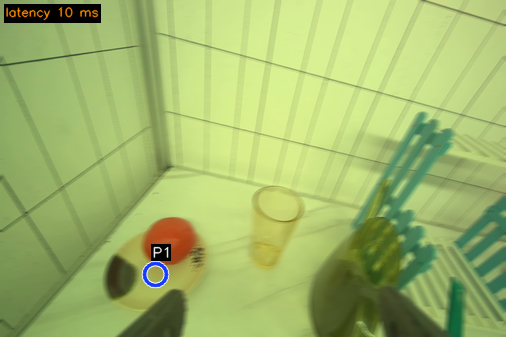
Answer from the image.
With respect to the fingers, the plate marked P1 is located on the left.
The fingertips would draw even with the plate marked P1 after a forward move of 17.3cm.
